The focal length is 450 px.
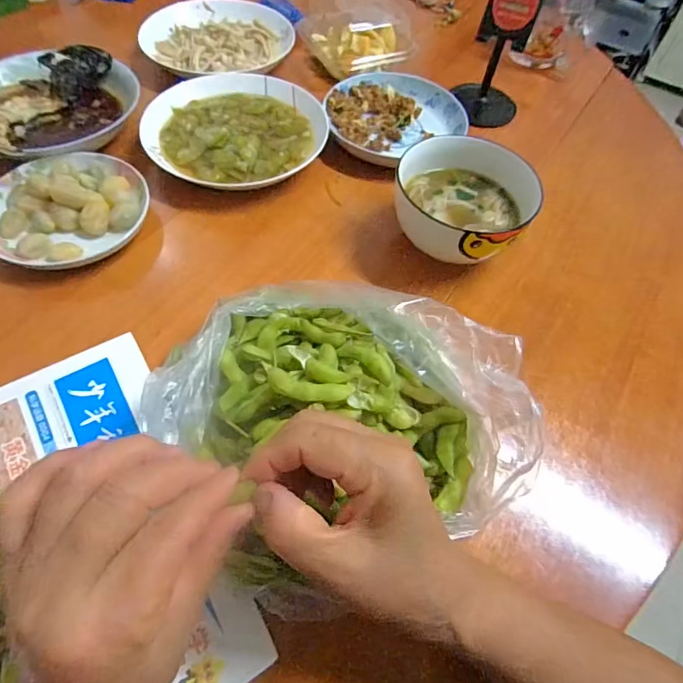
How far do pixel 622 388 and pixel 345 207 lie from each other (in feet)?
1.07

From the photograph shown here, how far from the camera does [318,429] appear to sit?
0.21 meters

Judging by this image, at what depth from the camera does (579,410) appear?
390 mm

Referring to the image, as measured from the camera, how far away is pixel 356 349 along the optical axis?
1.083 feet

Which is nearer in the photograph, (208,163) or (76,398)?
(76,398)

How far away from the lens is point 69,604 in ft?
0.53

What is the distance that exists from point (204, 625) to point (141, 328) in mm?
245

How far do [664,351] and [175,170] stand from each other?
52.3cm

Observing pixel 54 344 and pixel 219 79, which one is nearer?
pixel 54 344

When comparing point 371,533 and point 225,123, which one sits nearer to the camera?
point 371,533

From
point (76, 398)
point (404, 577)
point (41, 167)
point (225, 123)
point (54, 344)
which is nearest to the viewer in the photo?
point (404, 577)

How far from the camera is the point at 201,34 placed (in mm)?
630

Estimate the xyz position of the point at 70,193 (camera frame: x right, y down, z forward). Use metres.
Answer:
(-0.262, -0.143, 0.435)

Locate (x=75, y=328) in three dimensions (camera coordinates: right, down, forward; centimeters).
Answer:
(-23.7, -1.1, 40.3)

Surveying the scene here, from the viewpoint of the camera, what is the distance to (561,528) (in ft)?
1.09

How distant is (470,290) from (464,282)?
0.01 metres

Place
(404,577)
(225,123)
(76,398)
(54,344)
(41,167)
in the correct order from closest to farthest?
(404,577)
(76,398)
(54,344)
(41,167)
(225,123)

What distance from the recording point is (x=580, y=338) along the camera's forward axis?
431 mm

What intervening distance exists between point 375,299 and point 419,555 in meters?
0.22

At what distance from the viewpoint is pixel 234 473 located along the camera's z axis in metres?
0.22

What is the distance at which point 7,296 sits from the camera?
0.41 metres

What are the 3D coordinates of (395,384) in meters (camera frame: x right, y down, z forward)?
(0.040, 0.032, 0.331)

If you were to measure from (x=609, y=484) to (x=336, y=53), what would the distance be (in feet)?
2.00
